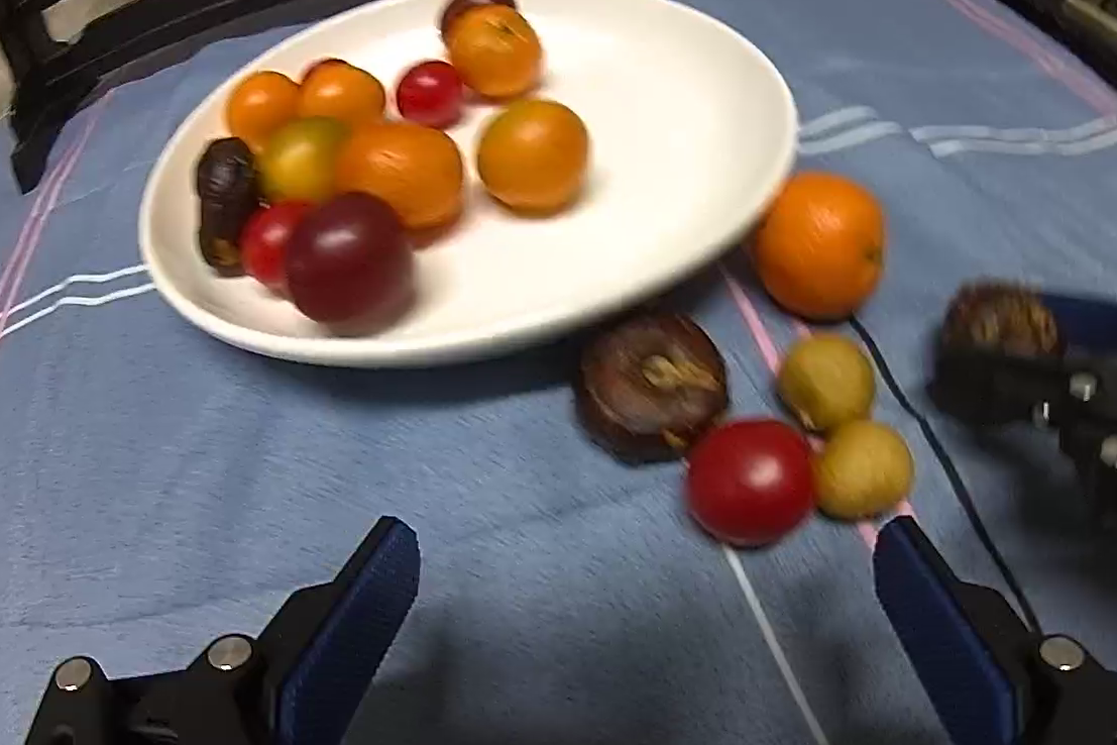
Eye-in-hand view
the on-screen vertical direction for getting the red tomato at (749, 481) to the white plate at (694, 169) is up
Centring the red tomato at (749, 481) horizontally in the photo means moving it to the left.
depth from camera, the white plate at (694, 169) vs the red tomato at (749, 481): farther
